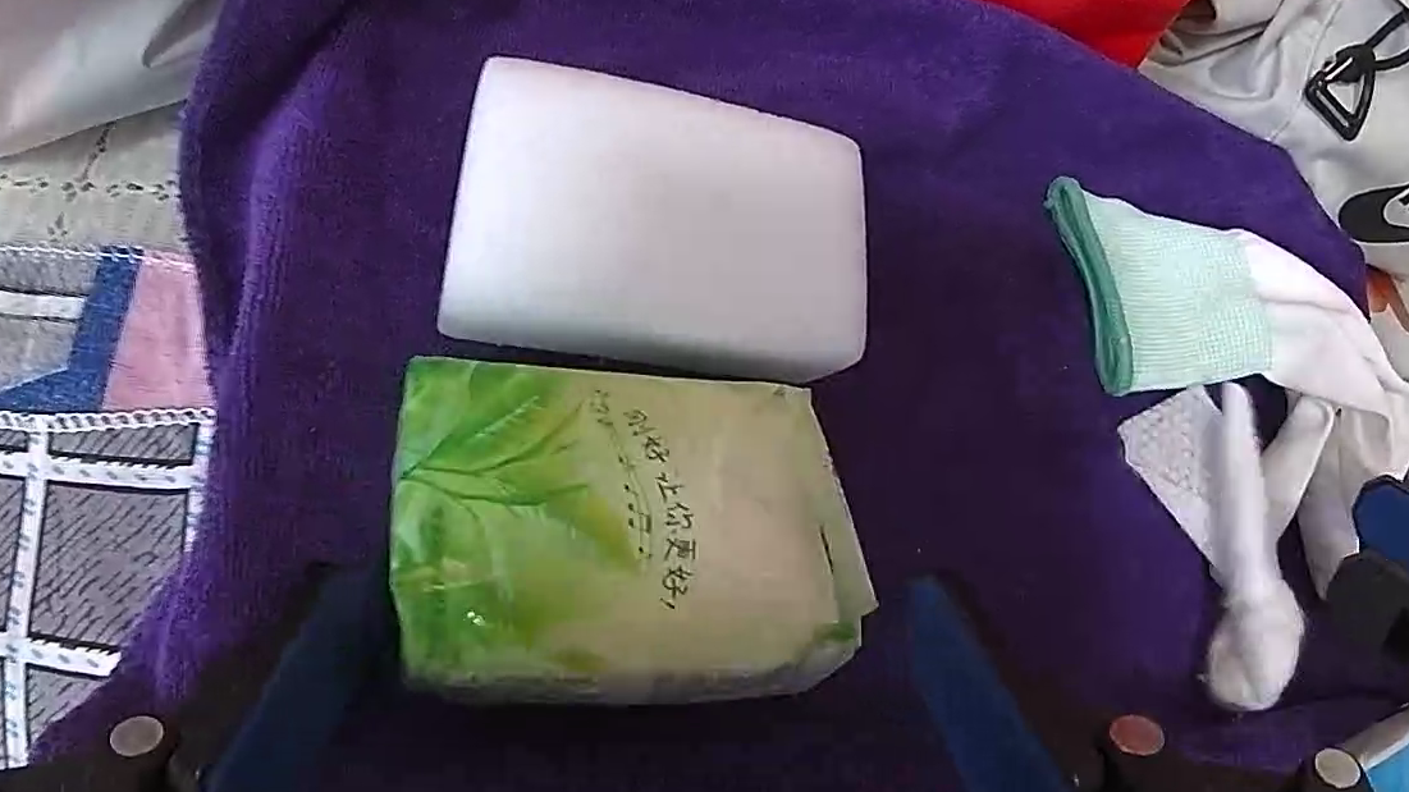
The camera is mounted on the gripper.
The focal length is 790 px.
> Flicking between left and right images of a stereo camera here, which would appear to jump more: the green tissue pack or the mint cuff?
the green tissue pack
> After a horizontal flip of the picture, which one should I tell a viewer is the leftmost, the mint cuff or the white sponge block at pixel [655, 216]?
the mint cuff
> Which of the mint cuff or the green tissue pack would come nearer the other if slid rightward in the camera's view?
the green tissue pack
